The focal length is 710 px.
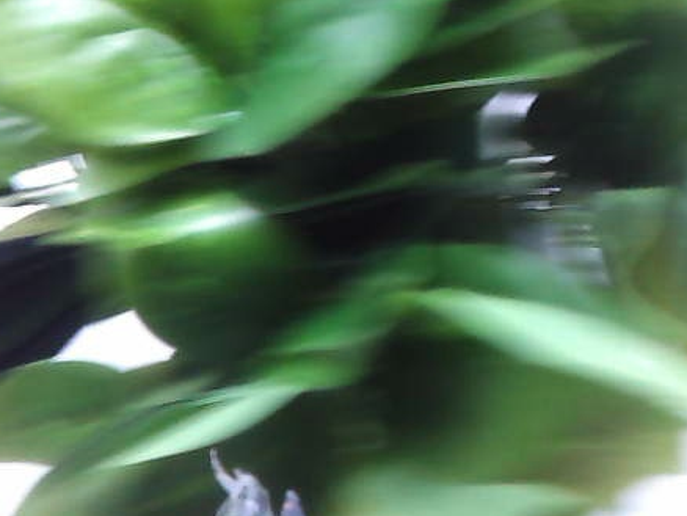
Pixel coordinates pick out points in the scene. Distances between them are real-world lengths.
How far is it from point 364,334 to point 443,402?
0.078 ft

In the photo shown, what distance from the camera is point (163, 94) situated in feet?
0.488

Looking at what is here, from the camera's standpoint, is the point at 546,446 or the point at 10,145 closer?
the point at 546,446

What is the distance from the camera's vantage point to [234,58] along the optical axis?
156 mm

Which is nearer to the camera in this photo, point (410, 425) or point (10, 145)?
point (410, 425)

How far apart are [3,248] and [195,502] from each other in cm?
11.3

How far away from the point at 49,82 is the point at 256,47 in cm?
4.3

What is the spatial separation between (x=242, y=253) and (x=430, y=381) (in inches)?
1.87

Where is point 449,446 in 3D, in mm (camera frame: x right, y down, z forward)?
(20, 36, 137)

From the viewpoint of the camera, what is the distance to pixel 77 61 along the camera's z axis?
144 millimetres

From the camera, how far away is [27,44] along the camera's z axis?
0.468ft

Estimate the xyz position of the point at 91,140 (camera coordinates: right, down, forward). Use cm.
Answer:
(-5.1, -2.4, 14.5)

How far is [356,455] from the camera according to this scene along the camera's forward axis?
148 mm

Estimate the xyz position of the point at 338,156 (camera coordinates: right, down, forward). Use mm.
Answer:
(-1, -23, 160)

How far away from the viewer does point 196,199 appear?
154mm

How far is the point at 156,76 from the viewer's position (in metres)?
0.149

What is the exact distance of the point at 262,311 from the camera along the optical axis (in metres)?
0.154

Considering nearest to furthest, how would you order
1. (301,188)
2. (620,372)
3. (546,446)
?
(620,372), (546,446), (301,188)

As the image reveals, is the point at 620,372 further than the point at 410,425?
No

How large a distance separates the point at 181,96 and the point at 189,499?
0.082 metres

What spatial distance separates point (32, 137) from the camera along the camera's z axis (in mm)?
169

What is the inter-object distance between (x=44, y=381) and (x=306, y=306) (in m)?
0.058

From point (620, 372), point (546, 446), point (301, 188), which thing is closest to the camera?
point (620, 372)
